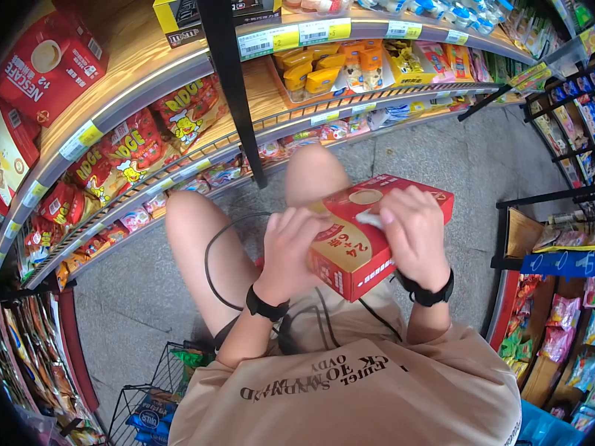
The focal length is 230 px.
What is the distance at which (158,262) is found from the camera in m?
0.818

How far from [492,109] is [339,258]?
190.2 centimetres

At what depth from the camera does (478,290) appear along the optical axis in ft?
3.198

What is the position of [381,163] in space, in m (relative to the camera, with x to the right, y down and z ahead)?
(0.365, -0.259, 0.927)

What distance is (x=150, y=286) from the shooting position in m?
0.803

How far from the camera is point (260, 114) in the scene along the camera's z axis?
515mm

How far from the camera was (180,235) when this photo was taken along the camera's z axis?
14.35 inches

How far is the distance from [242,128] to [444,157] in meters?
1.069

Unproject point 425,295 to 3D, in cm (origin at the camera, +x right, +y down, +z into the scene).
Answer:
(16.0, 9.2, 24.5)

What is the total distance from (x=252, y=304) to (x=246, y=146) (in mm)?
316

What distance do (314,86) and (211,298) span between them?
18.06 inches

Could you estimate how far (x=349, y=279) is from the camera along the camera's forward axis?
216 millimetres

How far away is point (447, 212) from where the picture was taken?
29.9 cm

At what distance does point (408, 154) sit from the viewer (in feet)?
3.148

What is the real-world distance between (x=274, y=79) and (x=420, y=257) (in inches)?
21.23

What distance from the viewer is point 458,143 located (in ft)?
3.277

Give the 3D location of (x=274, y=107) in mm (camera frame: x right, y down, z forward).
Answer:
(-60, -283, 508)
